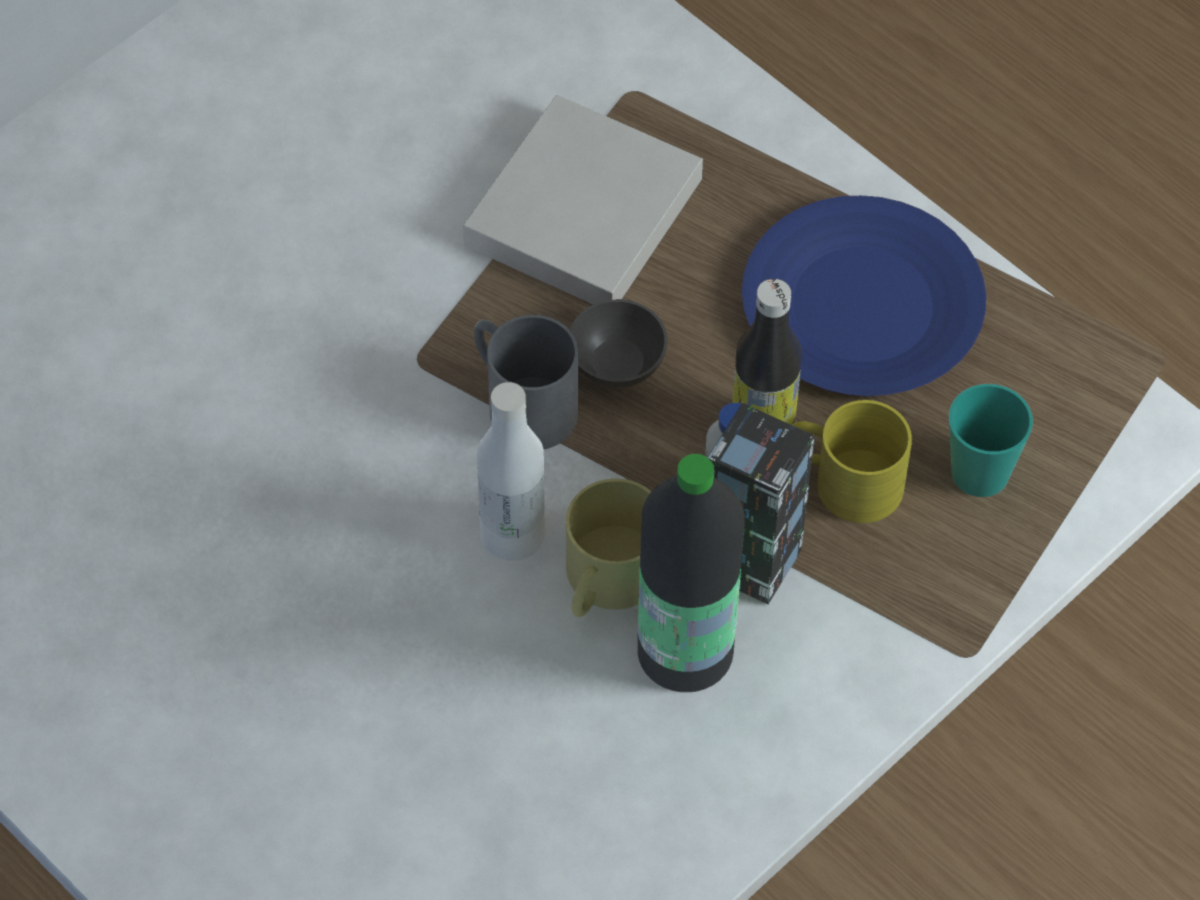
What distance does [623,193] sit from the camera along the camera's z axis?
3.246m

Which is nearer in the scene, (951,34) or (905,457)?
(905,457)

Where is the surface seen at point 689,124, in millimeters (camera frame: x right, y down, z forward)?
(90, -327, 3336)

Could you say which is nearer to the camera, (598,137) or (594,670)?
(594,670)

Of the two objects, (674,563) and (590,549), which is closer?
(674,563)

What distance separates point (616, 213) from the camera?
3233 millimetres

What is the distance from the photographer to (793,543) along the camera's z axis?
9.921ft

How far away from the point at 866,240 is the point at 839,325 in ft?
0.341

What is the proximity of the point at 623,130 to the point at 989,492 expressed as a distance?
529mm

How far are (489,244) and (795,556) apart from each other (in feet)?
1.470

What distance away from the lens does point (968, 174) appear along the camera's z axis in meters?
4.454

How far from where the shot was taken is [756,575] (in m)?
3.008

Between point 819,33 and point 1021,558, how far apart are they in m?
1.660

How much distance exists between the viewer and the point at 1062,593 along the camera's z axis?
10.006 feet

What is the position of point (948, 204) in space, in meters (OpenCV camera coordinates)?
(0.465, -0.328, 4.427)

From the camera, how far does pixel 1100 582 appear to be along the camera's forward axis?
4117 millimetres

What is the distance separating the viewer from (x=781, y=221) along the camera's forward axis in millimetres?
3246
